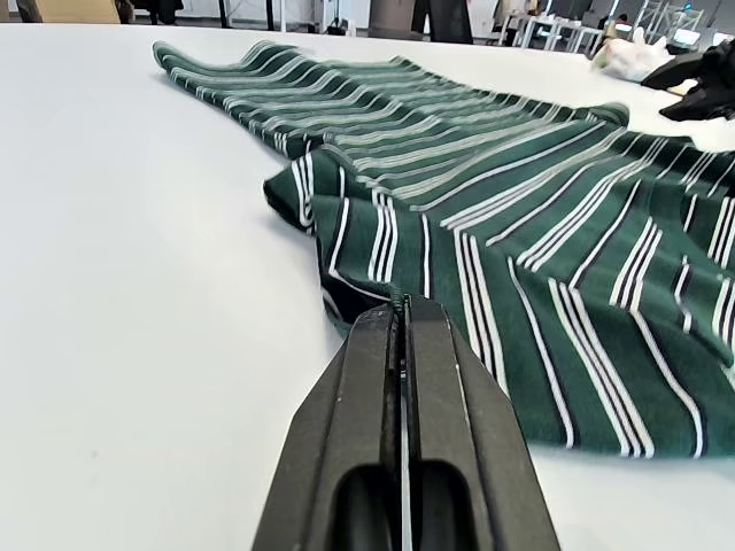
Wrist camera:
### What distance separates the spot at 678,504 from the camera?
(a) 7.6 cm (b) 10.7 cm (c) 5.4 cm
(b) 10.7 cm

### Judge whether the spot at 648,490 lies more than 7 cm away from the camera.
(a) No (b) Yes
(b) Yes

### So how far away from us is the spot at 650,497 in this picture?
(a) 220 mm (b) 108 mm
(b) 108 mm

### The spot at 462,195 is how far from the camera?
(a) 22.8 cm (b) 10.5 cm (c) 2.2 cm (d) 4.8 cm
(a) 22.8 cm

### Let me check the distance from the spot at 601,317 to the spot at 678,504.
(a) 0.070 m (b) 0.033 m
(a) 0.070 m

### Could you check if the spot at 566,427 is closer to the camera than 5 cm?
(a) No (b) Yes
(a) No

